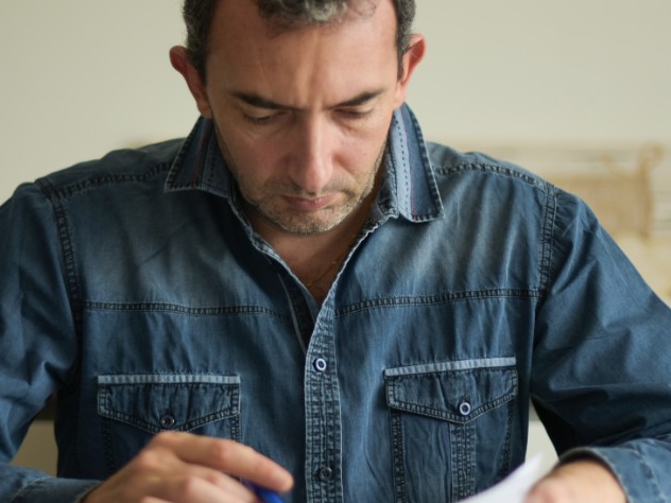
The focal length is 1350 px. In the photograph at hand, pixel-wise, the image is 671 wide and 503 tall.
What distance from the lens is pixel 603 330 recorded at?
5.15 feet

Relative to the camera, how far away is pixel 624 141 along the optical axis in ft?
9.81

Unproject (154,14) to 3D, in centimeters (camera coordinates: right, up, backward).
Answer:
(-40, 52, -295)

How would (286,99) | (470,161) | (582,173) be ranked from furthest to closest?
(582,173), (470,161), (286,99)

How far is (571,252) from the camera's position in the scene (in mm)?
1631

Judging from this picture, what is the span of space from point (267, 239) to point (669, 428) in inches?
20.5

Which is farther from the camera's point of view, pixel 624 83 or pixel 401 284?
pixel 624 83

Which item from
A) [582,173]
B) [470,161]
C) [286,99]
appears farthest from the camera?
[582,173]

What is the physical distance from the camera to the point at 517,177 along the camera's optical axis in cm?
170

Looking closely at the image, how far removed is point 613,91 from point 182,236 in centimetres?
162

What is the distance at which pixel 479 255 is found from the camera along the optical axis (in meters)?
1.64

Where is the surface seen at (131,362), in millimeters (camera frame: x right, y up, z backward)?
(-243, -132, -1594)

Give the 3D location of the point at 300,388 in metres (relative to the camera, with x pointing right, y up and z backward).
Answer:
(-0.04, -0.16, -1.58)

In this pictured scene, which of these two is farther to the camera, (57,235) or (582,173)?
(582,173)

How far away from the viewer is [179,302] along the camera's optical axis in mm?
1606

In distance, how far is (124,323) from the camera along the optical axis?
1.60 m

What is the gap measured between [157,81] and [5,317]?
1.47 metres

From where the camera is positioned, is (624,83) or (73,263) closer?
(73,263)

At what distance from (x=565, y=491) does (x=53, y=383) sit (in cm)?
76

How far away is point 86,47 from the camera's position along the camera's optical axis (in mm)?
2938

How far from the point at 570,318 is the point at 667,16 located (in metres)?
1.62

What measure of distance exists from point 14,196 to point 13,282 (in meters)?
0.14

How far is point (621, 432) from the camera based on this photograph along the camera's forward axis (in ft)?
4.96
